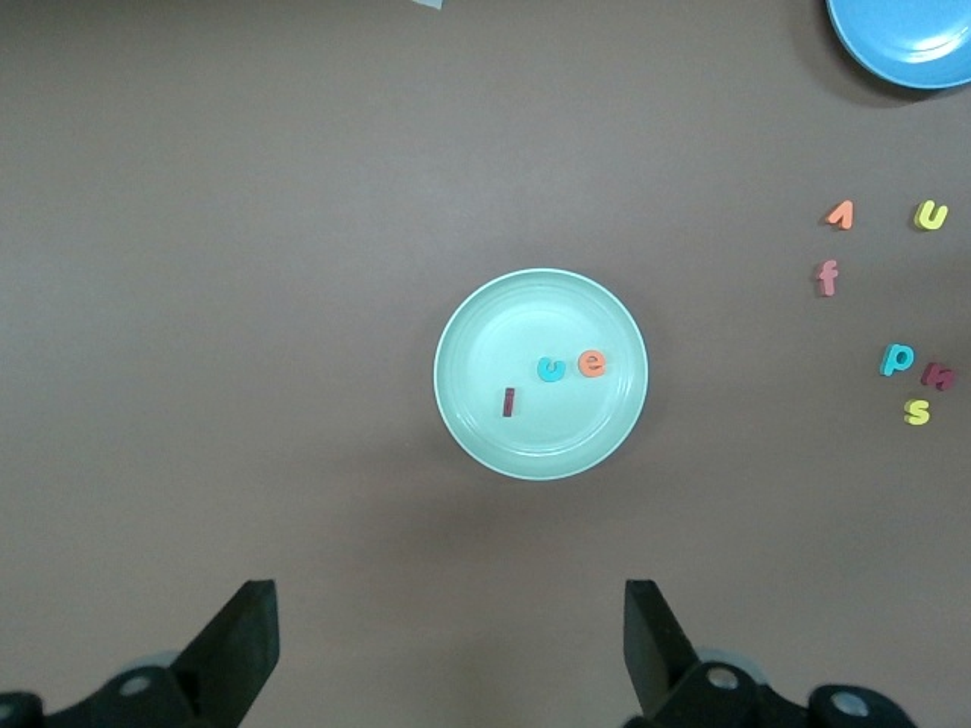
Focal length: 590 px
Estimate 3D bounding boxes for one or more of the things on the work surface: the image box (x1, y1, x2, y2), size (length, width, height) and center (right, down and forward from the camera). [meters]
- blue plate: [434, 268, 648, 481], [0.193, 0.191, 0.022], [0.051, 0.011, 0.555] m

